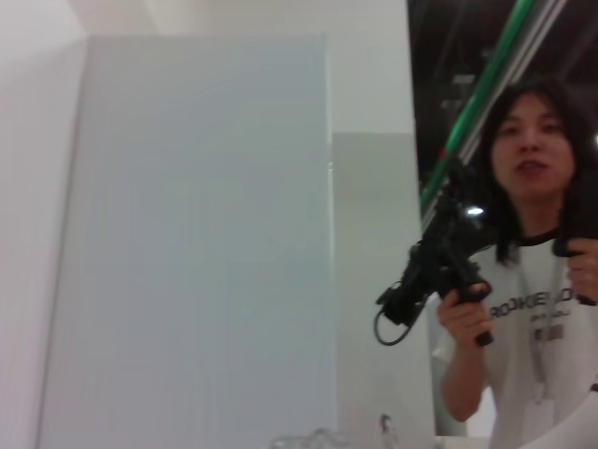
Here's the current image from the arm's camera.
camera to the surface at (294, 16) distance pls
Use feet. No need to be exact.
7 ft

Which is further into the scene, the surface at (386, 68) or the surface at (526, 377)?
the surface at (386, 68)

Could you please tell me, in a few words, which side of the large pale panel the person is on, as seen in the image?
To the right of it

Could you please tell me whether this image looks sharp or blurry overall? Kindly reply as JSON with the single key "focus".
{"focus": "blurry"}

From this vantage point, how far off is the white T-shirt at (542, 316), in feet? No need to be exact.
3 ft

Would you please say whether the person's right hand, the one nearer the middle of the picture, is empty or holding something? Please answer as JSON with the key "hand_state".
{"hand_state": "holding something"}

